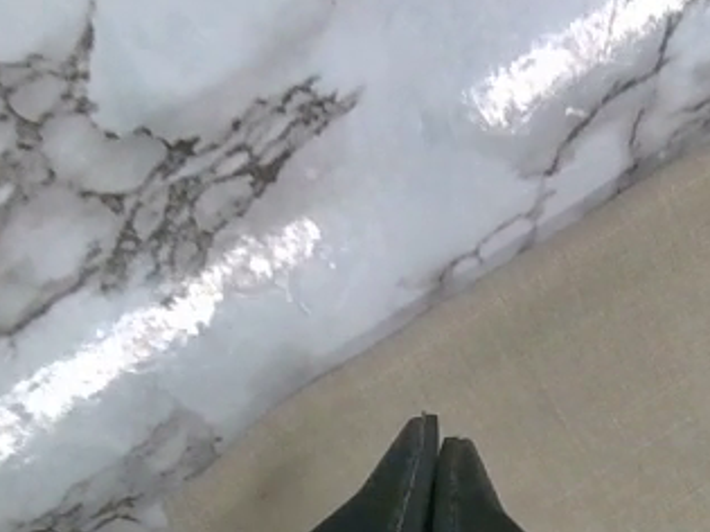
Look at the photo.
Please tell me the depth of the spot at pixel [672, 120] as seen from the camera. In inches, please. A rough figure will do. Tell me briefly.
In camera coordinates, the spot at pixel [672, 120] has a depth of 8 in.
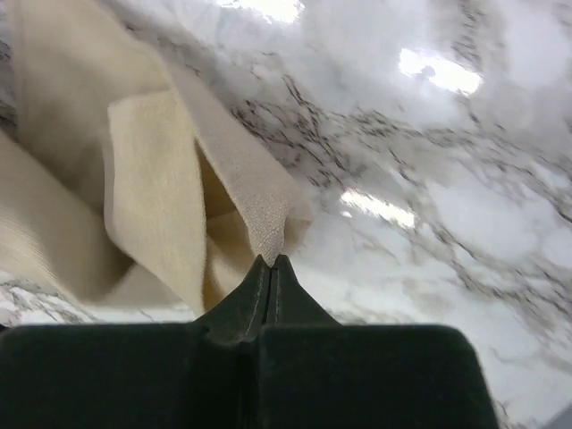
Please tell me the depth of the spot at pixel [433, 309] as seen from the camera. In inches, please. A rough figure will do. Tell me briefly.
In camera coordinates, the spot at pixel [433, 309] has a depth of 10 in.
